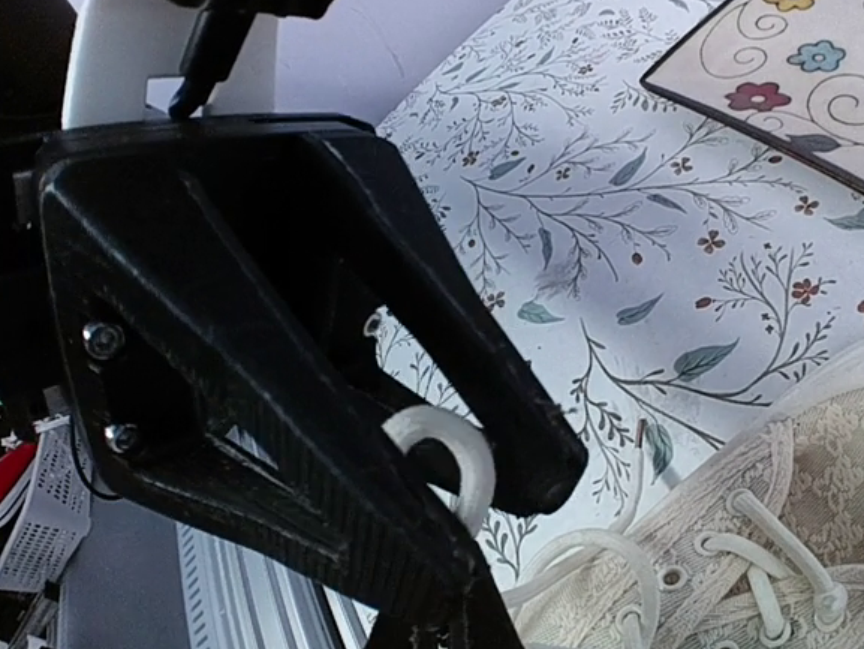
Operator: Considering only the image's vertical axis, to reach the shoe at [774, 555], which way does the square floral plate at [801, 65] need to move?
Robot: Down
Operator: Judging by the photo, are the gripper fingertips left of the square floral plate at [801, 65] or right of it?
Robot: Left
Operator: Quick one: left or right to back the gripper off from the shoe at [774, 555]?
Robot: Left
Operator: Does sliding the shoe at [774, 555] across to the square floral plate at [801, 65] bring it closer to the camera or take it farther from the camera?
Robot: Farther
